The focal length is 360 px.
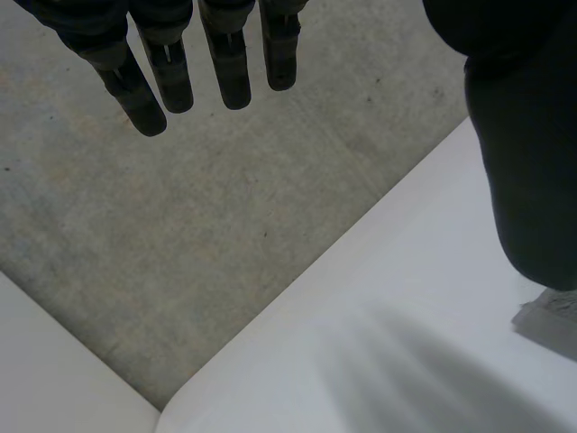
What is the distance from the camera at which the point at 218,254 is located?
2.082 feet

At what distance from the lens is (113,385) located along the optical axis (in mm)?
580

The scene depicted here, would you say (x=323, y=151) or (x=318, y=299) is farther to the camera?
(x=323, y=151)

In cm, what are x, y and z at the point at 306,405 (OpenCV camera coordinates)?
(1.7, 18.3, 34.7)

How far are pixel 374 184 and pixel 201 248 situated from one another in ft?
1.115

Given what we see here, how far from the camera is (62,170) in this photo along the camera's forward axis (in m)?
0.582

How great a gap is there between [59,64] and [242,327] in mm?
540

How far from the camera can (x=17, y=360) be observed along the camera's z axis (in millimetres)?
469

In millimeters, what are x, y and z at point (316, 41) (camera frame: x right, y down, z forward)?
(49, -318, 627)

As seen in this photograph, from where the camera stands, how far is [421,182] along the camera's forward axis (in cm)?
58.5

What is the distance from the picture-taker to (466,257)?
350 mm

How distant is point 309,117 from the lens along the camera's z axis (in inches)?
25.11

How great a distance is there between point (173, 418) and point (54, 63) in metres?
0.601

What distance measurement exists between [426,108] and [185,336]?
61.8 cm

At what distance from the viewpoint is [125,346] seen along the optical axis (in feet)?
2.050

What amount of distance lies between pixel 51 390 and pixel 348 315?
1.361ft

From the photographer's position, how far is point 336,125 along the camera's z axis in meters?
0.647

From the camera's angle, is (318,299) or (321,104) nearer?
(318,299)

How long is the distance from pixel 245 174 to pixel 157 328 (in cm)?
31.8

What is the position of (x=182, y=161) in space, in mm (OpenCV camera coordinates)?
(-184, -101, 610)

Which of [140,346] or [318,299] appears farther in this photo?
[140,346]
